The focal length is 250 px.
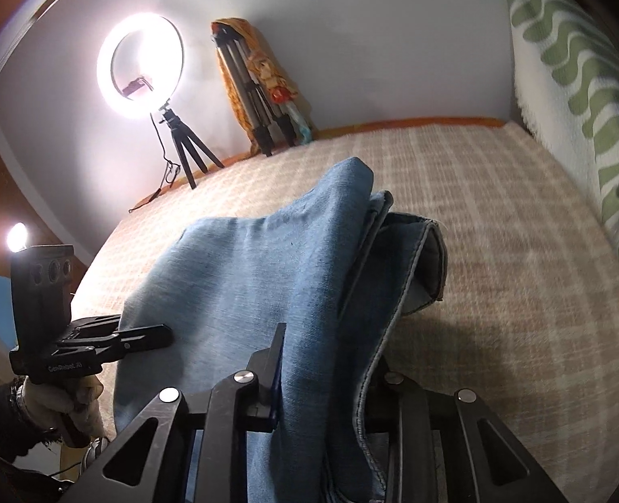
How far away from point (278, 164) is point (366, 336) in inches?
15.95

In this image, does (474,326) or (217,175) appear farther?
(217,175)

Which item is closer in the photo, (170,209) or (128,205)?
(170,209)

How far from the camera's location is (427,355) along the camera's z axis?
6.19 inches

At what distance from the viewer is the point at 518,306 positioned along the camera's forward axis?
0.146 metres

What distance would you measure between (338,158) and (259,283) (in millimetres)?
300

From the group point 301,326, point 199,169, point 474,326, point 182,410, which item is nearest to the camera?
point 182,410

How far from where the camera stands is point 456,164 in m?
0.285

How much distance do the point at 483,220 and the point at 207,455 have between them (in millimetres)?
281

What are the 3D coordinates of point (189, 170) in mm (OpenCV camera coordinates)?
(-283, -193, 517)

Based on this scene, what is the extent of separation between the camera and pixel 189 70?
1.332 feet

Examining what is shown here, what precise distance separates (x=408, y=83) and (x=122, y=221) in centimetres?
96.0

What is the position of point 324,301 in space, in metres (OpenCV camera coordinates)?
(0.005, 0.017, 0.085)

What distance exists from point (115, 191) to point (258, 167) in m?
0.771

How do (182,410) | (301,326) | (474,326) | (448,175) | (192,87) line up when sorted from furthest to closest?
(192,87)
(448,175)
(474,326)
(301,326)
(182,410)

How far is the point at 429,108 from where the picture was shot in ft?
1.335

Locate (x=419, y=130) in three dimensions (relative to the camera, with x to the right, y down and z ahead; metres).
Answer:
(0.194, -0.218, 0.374)

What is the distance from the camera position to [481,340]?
145mm

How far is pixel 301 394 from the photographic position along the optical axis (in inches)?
2.77

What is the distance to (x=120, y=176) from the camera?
27.70 inches

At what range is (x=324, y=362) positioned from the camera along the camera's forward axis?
7.6cm

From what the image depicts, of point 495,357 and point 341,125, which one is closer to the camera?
point 495,357

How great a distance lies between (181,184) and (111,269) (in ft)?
0.991
